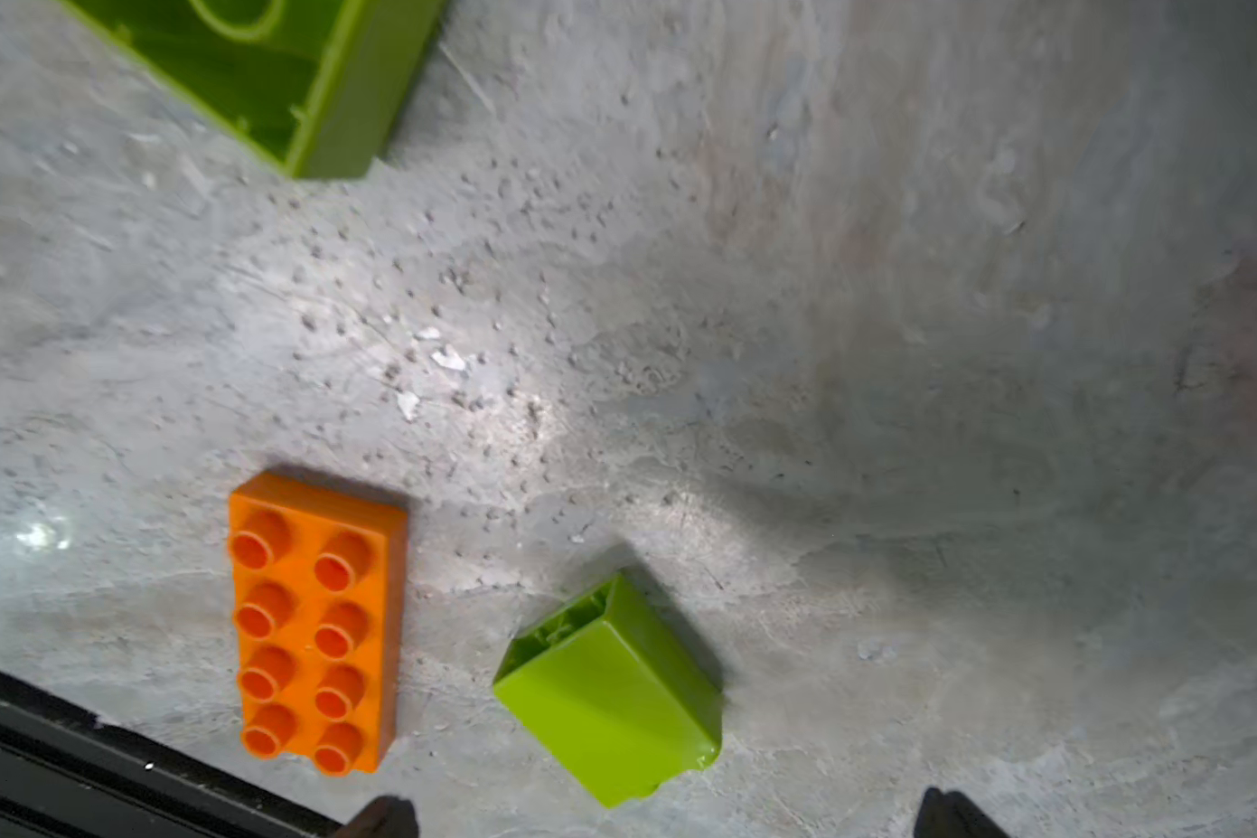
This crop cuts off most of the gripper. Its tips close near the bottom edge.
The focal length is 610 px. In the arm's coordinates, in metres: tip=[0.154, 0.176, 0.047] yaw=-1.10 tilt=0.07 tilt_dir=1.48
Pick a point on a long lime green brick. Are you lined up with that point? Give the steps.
Long lime green brick: pixel (599, 681)
Going straight down, the gripper lands at: (667, 696)
Gap right in the image ≈ -0.013 m
Gap up in the image ≈ 0.003 m
Image right, in the arm's axes = (cos(yaw), sin(yaw)) = (cos(-1.10), sin(-1.10)) = (0.454, -0.891)
Image up, in the arm's axes = (-sin(yaw), cos(yaw)) = (0.891, 0.454)
Move = gap right × image right + gap up × image up = -0.013 × (0.454, -0.891) + 0.003 × (0.891, 0.454) = (-0.003, 0.013) m
Goal = tip + move = (0.154, 0.176) + (-0.003, 0.013) = (0.151, 0.189) m
Length of the move = √((-0.003)² + 0.013²) = 0.013 m
Lined up (within 0.02 m)? 0.013 < 0.02, so yes
